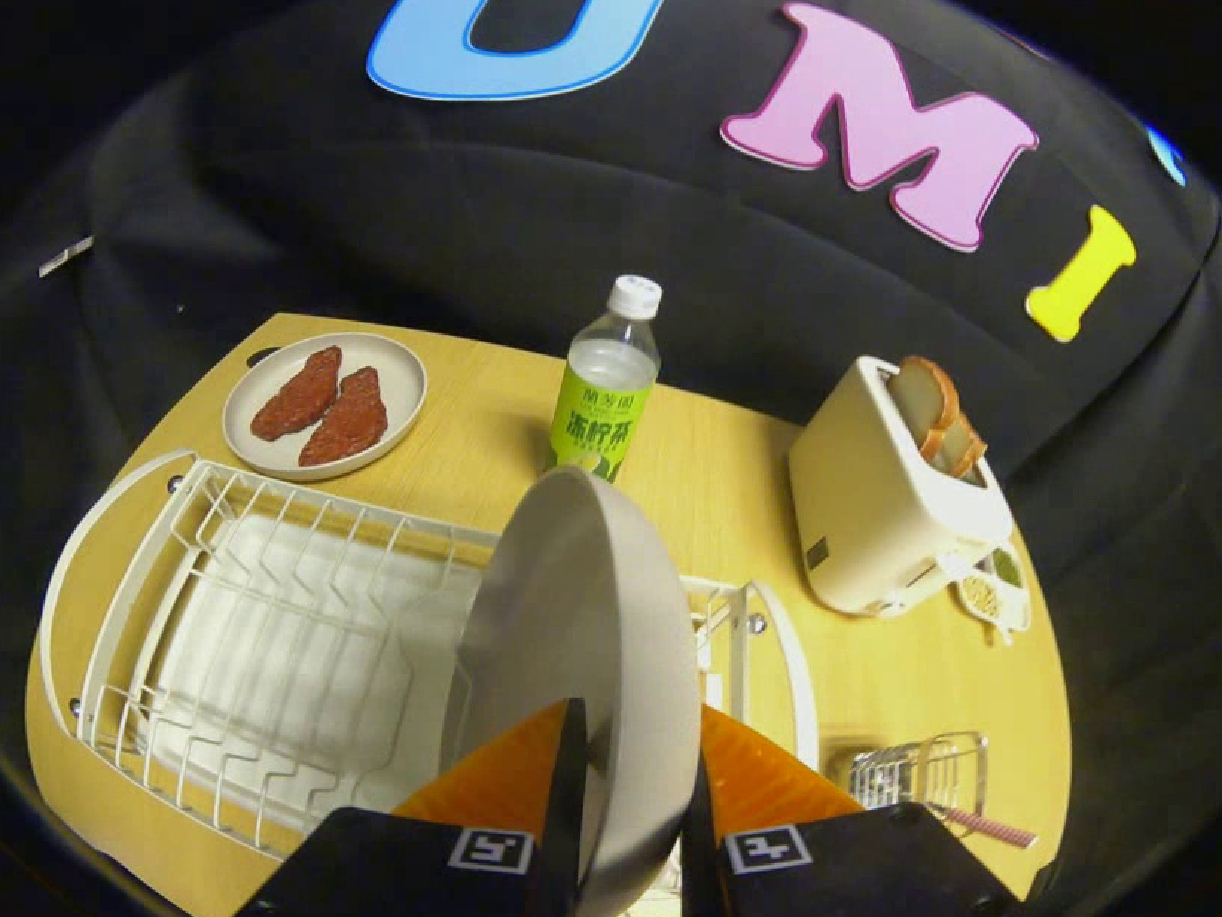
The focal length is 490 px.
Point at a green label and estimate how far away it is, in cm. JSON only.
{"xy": [611, 384], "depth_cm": 29.6}
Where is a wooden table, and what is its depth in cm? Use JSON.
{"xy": [725, 480], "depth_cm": 48.1}
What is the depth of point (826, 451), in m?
0.431
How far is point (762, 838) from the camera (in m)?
0.064
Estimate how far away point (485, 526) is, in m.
0.362
